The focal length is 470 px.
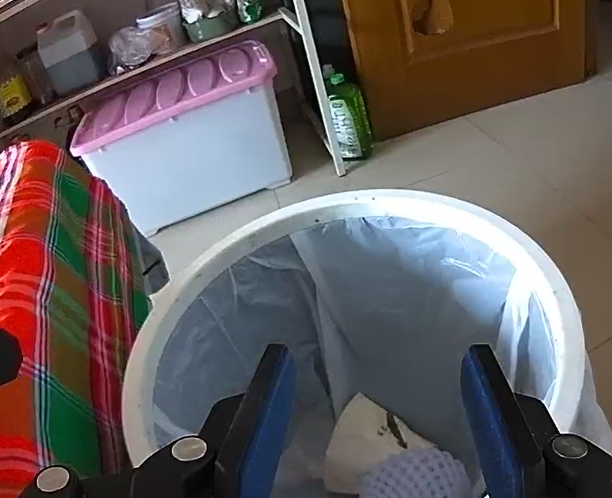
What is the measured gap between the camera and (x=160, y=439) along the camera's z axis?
8.90 inches

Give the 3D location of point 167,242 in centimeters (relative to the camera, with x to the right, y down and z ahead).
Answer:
(-35.3, -1.6, 117.0)

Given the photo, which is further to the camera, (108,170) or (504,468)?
(108,170)

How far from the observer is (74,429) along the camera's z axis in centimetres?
23.0

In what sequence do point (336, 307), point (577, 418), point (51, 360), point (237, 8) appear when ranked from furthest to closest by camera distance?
point (237, 8) > point (336, 307) > point (51, 360) > point (577, 418)

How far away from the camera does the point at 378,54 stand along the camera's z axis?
3.682ft

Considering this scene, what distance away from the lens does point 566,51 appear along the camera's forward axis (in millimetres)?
1200

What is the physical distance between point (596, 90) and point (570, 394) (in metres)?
1.456

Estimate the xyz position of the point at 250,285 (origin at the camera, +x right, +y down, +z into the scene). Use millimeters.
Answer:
(-39, 25, 326)

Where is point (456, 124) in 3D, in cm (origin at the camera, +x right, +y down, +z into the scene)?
(41.6, -35.0, 124.6)

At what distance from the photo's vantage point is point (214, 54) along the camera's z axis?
123.1 cm

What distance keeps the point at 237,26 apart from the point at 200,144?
358 mm

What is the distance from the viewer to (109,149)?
1.026 meters

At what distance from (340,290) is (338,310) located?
0.018 metres

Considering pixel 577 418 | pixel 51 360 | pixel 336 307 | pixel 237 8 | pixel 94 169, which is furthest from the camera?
pixel 237 8

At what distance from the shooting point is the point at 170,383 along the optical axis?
266mm

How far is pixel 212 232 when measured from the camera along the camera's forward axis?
3.767ft

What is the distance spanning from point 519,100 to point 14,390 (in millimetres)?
1429

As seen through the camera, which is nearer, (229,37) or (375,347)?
(375,347)

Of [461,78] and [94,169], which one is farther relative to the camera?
[461,78]

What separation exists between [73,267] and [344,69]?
1.006m

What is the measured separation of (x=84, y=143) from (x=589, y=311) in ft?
3.684

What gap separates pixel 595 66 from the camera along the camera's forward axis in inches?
50.58
